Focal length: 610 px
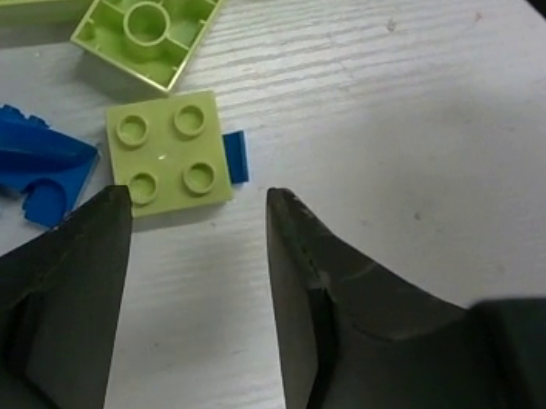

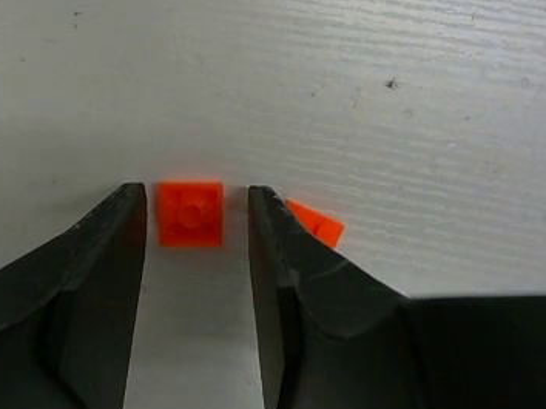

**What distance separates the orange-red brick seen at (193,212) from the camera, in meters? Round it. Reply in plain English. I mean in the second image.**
Maybe 0.15 meters.

